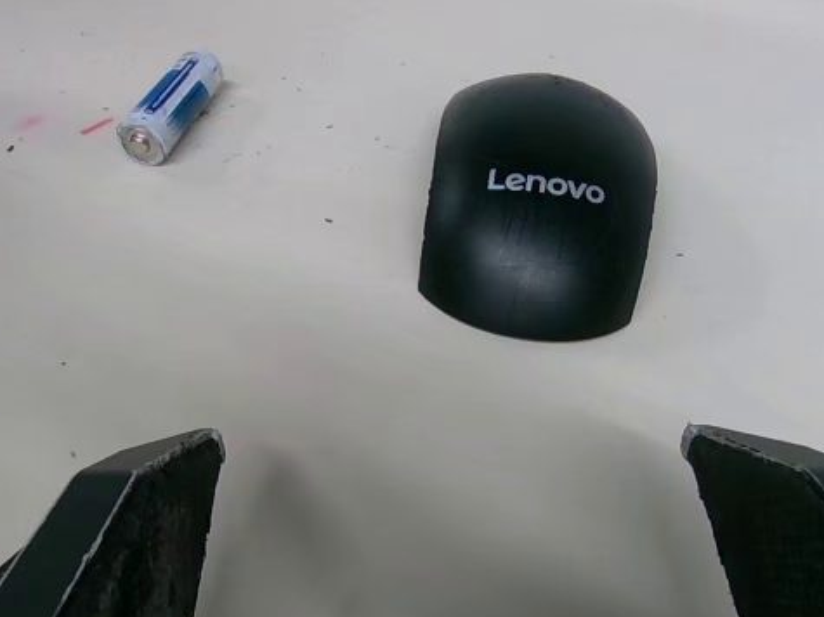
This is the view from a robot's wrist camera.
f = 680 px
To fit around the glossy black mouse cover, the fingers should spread 2.0 inches.
